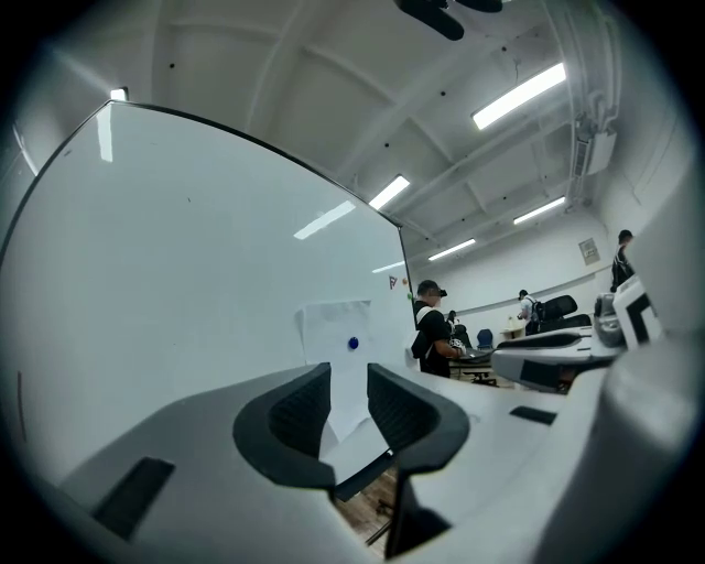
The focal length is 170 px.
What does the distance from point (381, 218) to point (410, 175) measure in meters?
2.739

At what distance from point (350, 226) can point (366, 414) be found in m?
0.564

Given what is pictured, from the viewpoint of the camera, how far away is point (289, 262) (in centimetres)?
34.6

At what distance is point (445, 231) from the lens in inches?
163.05

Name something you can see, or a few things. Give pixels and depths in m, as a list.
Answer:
- sheet (336,336): 0.380 m

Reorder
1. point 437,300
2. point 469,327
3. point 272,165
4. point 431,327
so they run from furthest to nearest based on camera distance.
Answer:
point 469,327, point 437,300, point 431,327, point 272,165

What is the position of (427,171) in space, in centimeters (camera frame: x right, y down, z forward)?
(138.6, -202.6, 256.0)

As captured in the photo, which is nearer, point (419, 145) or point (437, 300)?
point (437, 300)

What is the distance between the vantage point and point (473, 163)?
6.942 feet

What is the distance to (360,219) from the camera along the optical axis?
0.596 m

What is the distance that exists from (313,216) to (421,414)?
464 millimetres

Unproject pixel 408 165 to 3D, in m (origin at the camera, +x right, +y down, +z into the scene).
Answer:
(0.978, -2.033, 2.481)

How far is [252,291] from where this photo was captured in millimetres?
276

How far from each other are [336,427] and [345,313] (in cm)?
27.3

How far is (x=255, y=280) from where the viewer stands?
28.4cm

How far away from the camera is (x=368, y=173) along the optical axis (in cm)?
264.5

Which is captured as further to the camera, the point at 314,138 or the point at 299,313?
the point at 314,138

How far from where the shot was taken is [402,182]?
1833 millimetres
